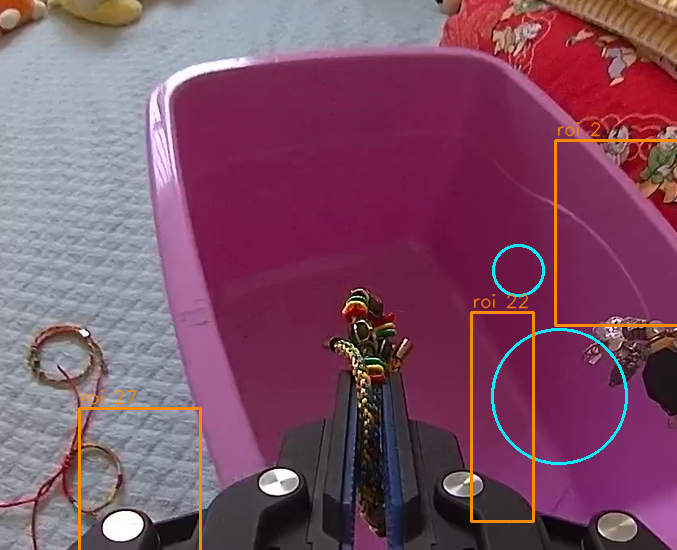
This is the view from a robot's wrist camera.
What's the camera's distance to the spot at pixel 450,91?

34.0 centimetres

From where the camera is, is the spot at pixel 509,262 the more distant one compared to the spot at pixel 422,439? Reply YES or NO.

YES

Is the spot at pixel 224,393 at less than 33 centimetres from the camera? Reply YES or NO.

YES

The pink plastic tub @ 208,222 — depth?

33.3 centimetres

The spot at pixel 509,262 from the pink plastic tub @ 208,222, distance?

22.4 centimetres

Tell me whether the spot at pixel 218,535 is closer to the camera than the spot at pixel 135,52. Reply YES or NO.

YES

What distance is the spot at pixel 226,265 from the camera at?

37.8 centimetres

